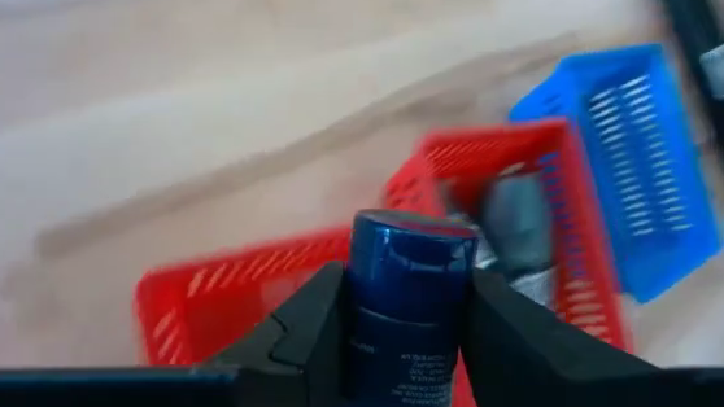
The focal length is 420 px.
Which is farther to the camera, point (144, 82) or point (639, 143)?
point (639, 143)

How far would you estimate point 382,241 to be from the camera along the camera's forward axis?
8.4cm

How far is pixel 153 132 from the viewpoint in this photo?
0.690ft

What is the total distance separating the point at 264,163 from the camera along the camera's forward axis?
0.23 metres

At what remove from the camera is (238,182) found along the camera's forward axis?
0.742 feet

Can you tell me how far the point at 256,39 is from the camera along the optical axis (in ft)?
0.81

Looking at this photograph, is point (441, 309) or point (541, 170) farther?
point (541, 170)

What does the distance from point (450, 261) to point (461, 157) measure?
0.515 ft

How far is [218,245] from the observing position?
215mm

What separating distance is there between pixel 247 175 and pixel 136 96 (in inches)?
2.61

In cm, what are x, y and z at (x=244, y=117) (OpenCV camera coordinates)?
(-6.6, -4.8, 23.5)

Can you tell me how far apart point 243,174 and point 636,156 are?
284 mm

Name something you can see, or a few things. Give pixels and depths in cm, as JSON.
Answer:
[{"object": "dark blue bottle", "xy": [411, 250], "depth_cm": 8.2}]

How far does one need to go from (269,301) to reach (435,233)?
0.15 metres

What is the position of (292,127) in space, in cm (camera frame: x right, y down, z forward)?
(-4.1, -4.4, 24.7)

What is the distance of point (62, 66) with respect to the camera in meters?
0.20

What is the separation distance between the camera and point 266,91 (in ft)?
0.80

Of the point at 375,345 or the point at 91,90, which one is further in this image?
the point at 91,90
